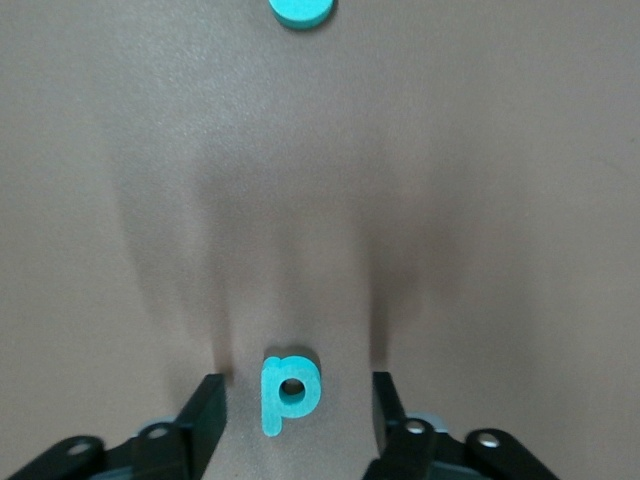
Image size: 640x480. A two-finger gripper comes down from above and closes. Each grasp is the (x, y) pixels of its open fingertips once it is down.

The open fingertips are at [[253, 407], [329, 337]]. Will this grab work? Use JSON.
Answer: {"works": false, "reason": "slips"}

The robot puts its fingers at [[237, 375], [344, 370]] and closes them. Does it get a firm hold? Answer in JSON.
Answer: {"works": true}

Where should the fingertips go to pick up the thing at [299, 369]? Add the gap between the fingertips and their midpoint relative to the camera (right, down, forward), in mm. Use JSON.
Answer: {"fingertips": [[236, 395], [346, 392]], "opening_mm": 47, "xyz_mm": [-13, 63, 163]}

